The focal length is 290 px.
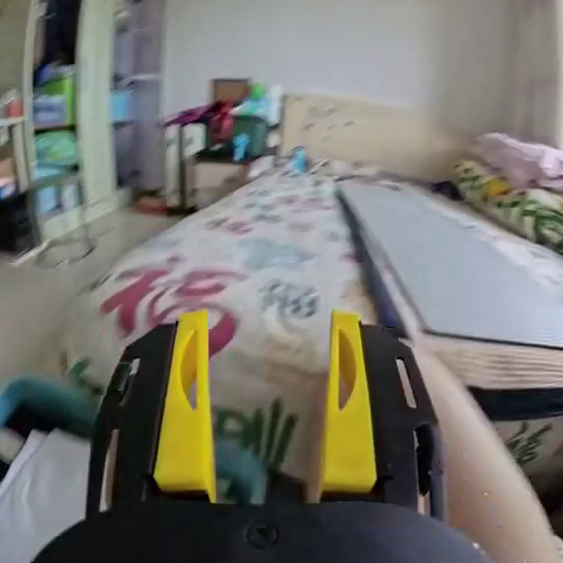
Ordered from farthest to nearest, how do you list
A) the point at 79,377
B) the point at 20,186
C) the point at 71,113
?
the point at 71,113 > the point at 20,186 > the point at 79,377

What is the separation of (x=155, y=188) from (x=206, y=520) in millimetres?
3916

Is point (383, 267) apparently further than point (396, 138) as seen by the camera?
No

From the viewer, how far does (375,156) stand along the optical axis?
115.73 inches

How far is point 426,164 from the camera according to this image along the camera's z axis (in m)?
2.863

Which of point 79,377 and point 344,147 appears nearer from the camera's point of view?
point 79,377

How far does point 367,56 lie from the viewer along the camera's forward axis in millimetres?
2554

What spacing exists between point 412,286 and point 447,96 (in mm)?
3177

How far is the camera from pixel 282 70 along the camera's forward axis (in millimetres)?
2742

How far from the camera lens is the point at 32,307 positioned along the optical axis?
143.7cm

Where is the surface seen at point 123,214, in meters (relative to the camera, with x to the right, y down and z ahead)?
(-1.853, -0.819, 3.100)

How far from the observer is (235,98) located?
2.852m

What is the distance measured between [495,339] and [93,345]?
2.542 feet

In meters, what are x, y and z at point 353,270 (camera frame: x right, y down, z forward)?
(0.184, -0.029, 0.733)

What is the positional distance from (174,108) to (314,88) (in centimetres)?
162.6

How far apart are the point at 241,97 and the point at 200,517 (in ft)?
11.489

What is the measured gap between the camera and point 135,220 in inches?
114.18

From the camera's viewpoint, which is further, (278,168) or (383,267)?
(278,168)

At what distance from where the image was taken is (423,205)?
169.6 centimetres

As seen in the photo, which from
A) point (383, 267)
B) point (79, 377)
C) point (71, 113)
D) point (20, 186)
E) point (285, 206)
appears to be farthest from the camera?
point (71, 113)

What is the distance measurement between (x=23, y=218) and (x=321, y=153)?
2.978 meters

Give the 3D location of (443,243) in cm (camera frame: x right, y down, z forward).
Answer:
(60.5, -14.9, 99.4)

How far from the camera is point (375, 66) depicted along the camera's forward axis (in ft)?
8.492
